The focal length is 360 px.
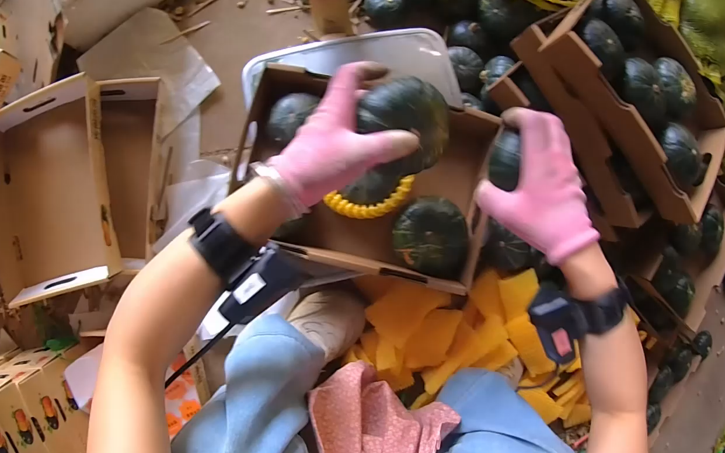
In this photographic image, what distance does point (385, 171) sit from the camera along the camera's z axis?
0.337 metres

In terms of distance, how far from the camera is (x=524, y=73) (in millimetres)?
433

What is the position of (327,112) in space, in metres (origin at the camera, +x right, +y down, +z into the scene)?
(-0.029, -0.095, 0.285)

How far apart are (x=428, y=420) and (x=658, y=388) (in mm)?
673

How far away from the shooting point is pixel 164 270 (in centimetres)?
24.1

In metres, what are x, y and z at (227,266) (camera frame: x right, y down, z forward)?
(-0.106, 0.030, 0.265)

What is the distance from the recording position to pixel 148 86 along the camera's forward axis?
1.521ft

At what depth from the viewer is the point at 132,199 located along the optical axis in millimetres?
488

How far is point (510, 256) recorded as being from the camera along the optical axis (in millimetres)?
541

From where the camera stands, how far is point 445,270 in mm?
419

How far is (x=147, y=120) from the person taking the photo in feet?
1.551

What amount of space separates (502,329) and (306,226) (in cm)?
34.6

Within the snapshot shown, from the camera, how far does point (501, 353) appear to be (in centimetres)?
53.7

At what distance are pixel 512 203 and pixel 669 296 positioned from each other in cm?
46.1

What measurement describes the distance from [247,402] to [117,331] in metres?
0.128

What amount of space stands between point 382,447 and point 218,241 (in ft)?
1.077

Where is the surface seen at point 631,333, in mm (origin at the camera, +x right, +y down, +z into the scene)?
(252, 92, 253)
